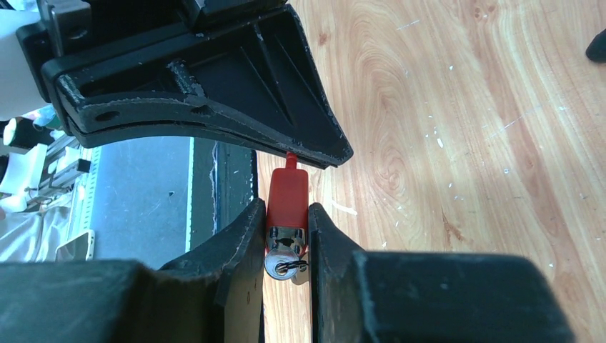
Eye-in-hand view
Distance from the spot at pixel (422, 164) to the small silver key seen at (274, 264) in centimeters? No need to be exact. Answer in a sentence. The segment joining the small silver key seen at (274, 264) and the spot at pixel (422, 164) has a length of 19 centimeters.
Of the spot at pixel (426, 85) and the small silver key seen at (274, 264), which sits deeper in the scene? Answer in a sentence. Seen from the camera, of the spot at pixel (426, 85) and the small silver key seen at (274, 264) the further one is the spot at pixel (426, 85).
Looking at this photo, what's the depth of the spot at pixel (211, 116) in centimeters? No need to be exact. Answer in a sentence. The distance between the lens and the spot at pixel (211, 116) is 12 centimeters.
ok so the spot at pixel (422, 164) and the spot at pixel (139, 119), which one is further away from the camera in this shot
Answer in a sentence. Out of the spot at pixel (422, 164) and the spot at pixel (139, 119), the one further from the camera is the spot at pixel (422, 164).
